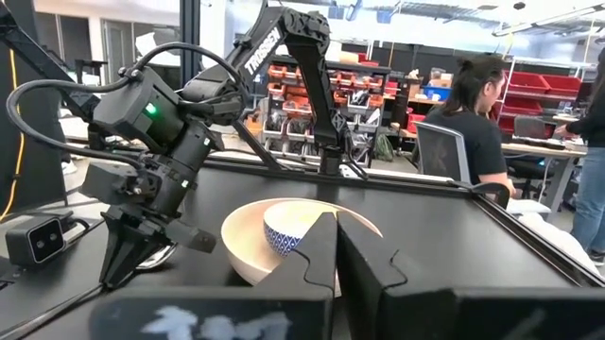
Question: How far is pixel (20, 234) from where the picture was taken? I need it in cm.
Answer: I'd estimate 33.3 centimetres.

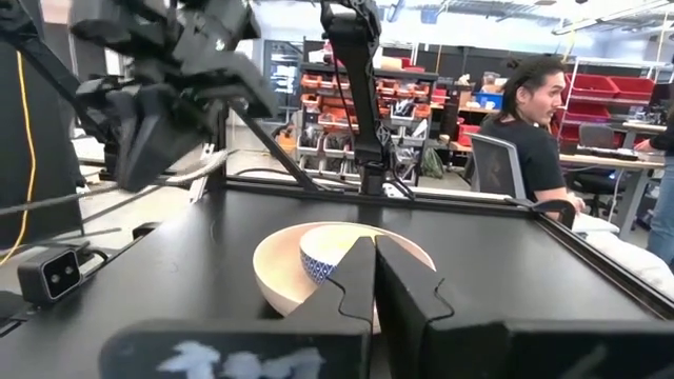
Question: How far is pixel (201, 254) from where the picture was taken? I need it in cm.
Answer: I'd estimate 48.5 centimetres.

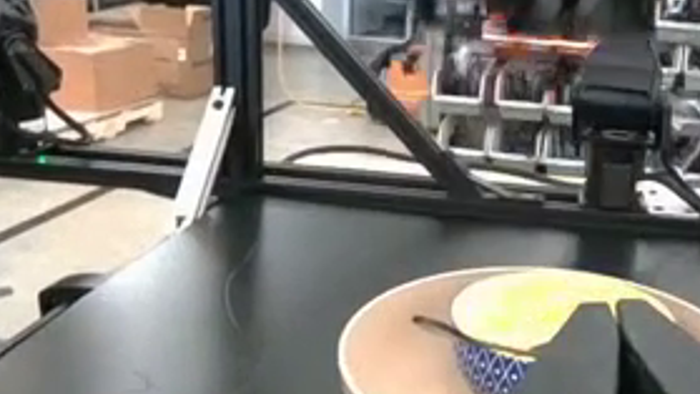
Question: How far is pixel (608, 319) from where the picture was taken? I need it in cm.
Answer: I'd estimate 9.3 centimetres.

